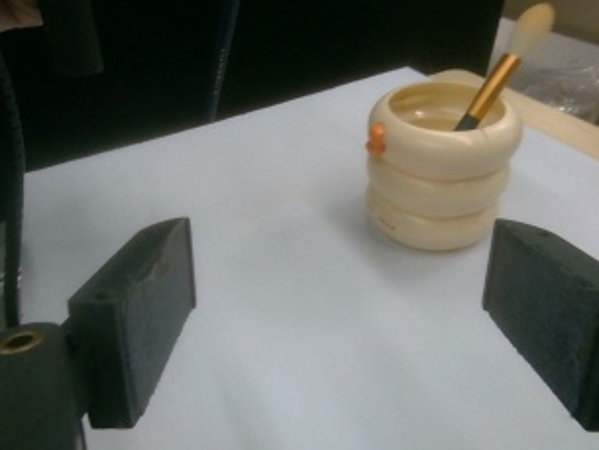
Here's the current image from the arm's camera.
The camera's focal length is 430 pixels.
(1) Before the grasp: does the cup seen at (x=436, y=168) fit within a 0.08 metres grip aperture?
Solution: No.
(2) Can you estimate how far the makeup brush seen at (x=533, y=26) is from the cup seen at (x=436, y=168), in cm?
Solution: 11.2
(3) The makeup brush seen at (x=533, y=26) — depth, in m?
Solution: 0.274
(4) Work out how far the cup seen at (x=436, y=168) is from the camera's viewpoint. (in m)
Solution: 0.271
